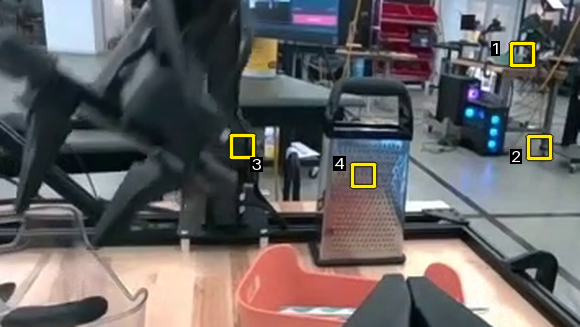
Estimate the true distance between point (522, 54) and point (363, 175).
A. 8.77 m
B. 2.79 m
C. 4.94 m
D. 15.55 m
C
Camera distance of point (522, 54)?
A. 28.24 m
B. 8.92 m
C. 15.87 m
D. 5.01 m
D
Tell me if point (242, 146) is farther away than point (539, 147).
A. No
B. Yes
A
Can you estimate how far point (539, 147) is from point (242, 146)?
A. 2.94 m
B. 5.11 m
B
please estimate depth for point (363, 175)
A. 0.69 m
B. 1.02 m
A
